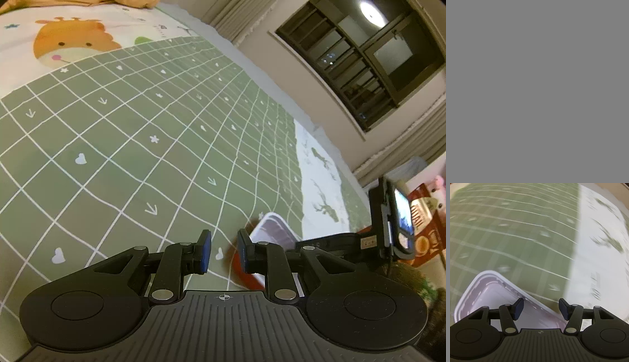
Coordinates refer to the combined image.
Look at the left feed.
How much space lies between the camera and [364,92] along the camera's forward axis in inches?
65.22

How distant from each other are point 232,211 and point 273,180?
159 millimetres

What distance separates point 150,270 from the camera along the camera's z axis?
0.279 ft

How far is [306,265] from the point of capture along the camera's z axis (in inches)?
3.19

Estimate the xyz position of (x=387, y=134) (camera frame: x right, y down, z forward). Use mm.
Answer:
(1765, -533, 1675)

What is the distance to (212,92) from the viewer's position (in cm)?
46.7

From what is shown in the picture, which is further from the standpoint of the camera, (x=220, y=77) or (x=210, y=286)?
(x=220, y=77)

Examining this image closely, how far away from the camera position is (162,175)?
0.25m

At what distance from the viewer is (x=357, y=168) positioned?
1.95 meters

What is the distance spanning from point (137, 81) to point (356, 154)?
7.541ft

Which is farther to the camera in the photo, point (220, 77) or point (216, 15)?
point (216, 15)

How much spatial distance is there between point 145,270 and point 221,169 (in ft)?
0.83

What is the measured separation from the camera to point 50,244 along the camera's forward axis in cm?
12.5

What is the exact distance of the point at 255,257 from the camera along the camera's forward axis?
0.10 m

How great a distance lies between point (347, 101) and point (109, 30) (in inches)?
83.91

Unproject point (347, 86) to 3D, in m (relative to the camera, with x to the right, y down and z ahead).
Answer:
(1.273, -1.010, 1.696)

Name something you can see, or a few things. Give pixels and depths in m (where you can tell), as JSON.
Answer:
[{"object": "dark window", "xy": [362, 55]}, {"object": "mat", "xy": [139, 138], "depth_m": 0.252}]
